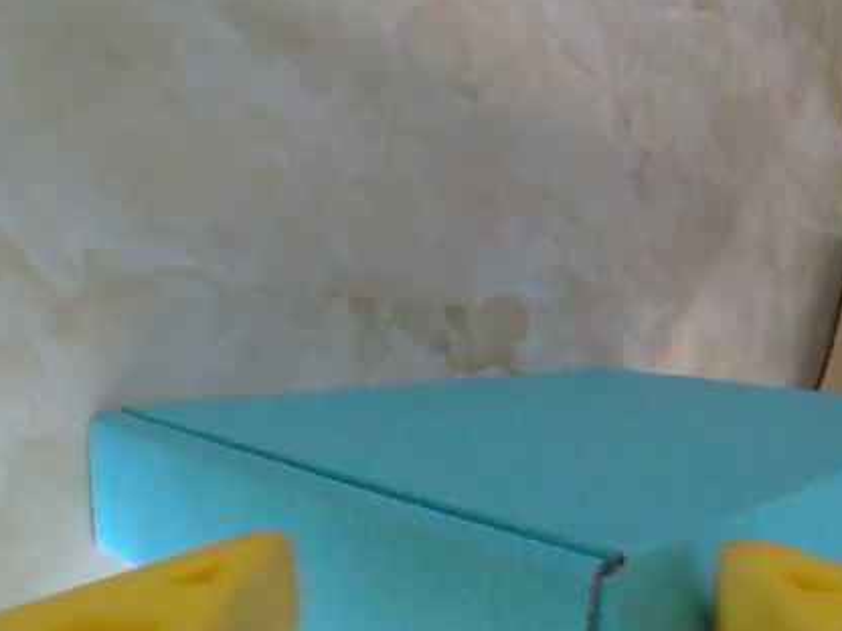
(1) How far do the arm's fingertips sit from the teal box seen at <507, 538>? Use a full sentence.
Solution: The teal box seen at <507, 538> lies roughly 0.005 meters from the fingertips.
